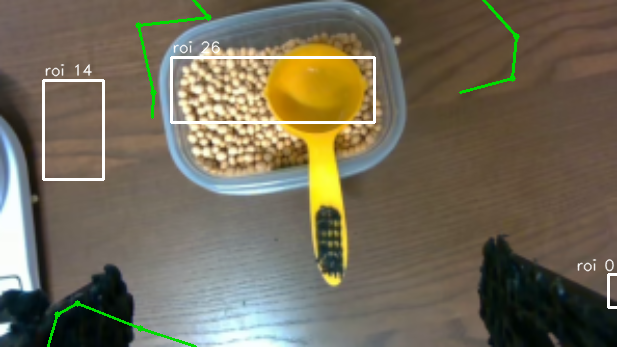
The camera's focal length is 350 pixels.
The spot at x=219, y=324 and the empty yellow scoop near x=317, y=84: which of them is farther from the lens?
spot at x=219, y=324

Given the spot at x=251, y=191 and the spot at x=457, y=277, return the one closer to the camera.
spot at x=251, y=191

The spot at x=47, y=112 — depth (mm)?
299

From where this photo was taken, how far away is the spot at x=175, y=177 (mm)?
302

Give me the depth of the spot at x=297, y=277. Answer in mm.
304

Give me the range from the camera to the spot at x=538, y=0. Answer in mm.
311

